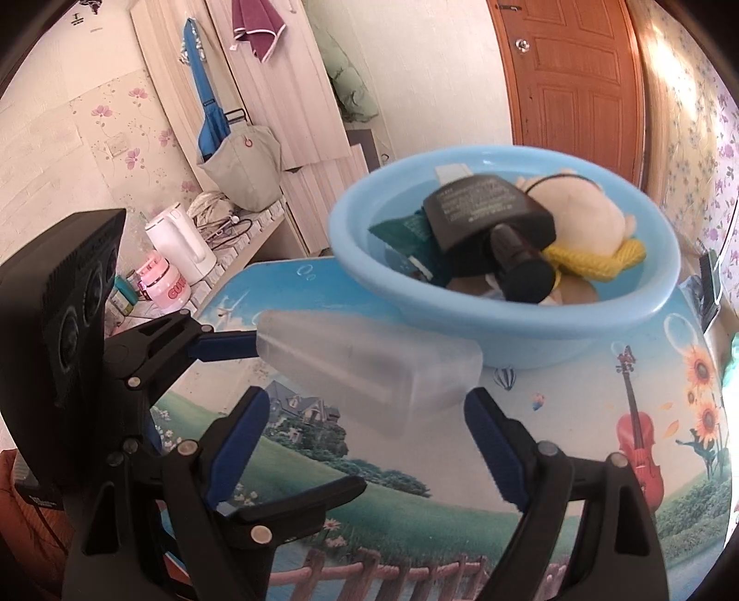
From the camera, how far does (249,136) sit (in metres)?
0.761

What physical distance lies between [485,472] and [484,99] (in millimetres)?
1595

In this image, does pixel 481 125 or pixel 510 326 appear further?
pixel 481 125

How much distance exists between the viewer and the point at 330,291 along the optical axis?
0.293 meters

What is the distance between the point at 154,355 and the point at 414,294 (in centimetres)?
13.2

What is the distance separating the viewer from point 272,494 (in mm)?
152

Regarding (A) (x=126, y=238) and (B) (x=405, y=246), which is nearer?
(B) (x=405, y=246)

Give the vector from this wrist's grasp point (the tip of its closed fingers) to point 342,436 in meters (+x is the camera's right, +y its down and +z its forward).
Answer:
(-0.016, 0.045, 0.045)

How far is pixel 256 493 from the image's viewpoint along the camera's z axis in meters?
0.154

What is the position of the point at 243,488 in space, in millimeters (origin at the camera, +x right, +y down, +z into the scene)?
(-87, 124, 158)

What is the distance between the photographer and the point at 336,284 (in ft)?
0.973

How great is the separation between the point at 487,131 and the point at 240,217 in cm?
129.4

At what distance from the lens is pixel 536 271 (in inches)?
3.56

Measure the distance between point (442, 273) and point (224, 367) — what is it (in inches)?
8.85

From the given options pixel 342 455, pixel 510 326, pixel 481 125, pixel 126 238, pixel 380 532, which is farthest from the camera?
pixel 481 125

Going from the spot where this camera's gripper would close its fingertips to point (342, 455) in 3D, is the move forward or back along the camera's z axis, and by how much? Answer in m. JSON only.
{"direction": "forward", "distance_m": 0.036}

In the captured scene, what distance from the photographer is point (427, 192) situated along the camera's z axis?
0.261m

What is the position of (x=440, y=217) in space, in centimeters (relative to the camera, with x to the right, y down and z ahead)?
(4.2, -5.4, 15.2)

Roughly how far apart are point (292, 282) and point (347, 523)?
0.262 metres

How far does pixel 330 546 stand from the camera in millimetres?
122

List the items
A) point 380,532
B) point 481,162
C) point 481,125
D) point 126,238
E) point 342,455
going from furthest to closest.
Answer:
point 481,125
point 126,238
point 481,162
point 342,455
point 380,532

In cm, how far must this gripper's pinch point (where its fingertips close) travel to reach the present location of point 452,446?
7.1

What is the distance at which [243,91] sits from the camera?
696mm

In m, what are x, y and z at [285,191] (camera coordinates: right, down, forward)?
(-0.308, -0.461, 0.988)

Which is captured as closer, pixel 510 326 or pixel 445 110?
pixel 510 326

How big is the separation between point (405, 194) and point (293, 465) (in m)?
0.248

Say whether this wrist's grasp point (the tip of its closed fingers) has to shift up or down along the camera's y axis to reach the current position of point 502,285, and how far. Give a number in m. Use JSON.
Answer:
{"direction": "up", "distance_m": 0.047}
